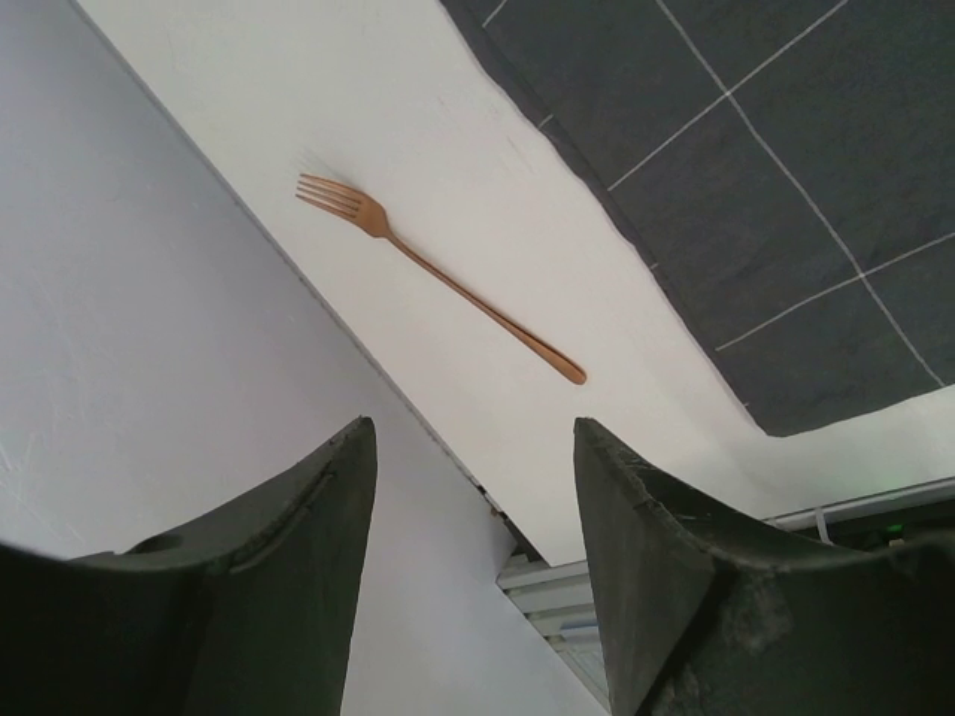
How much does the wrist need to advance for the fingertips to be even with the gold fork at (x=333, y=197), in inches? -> 9.2 inches in the pointing direction.
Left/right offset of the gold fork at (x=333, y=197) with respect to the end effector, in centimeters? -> Looks like 9.1 centimeters to the left.
